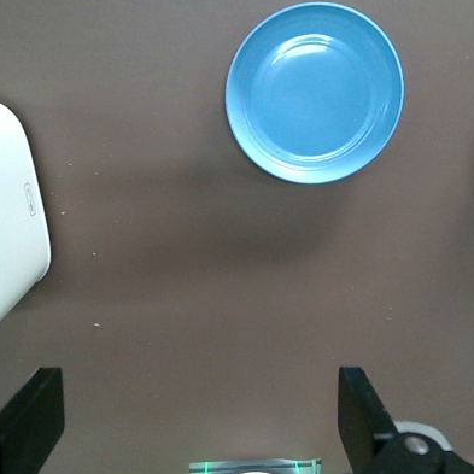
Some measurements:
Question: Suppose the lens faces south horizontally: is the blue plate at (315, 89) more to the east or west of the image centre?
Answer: west

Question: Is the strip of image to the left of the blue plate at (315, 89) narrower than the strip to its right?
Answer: no

